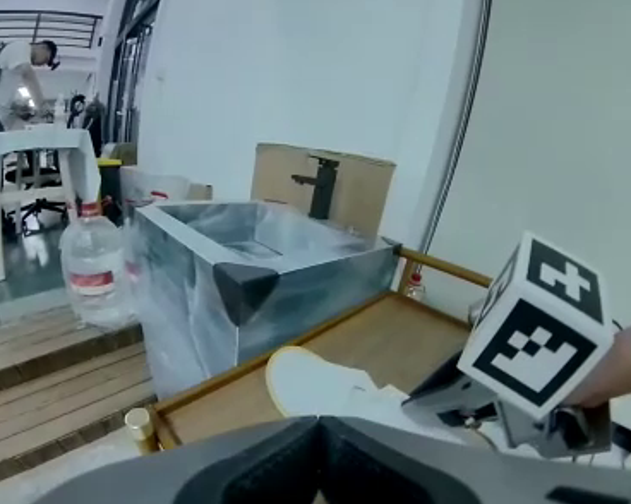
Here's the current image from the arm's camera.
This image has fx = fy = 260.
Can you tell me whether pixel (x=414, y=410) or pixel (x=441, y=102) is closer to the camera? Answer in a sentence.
Pixel (x=414, y=410) is the nearer one.
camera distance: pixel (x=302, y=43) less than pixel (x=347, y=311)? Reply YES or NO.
NO.
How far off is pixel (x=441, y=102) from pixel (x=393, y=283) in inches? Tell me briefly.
Looks like 20.5 inches.
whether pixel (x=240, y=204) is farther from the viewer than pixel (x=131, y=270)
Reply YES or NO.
NO.
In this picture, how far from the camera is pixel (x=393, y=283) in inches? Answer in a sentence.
I'd say 29.1 inches.
